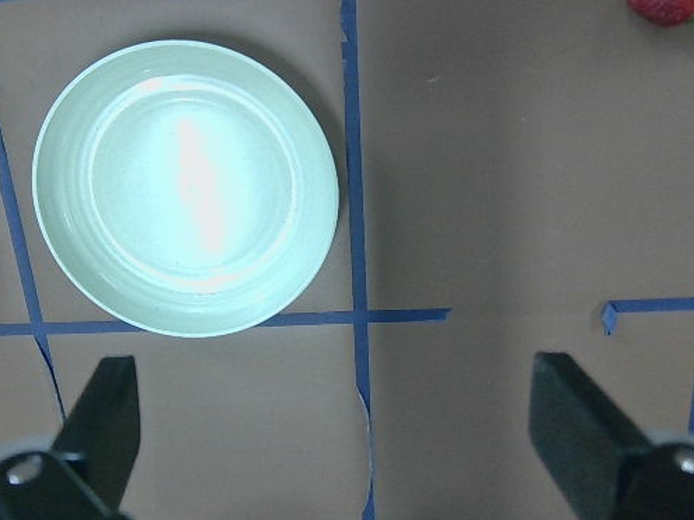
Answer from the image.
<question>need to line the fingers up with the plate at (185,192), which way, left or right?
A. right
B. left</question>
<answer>B.</answer>
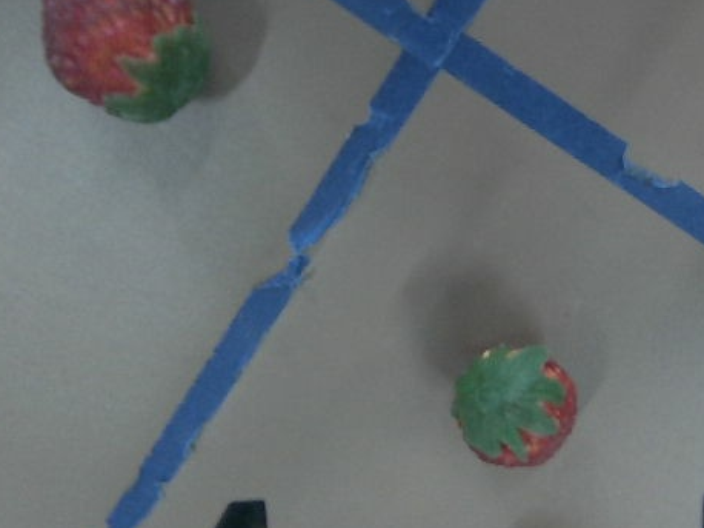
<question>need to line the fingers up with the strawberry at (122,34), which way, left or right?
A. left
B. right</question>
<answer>A.</answer>
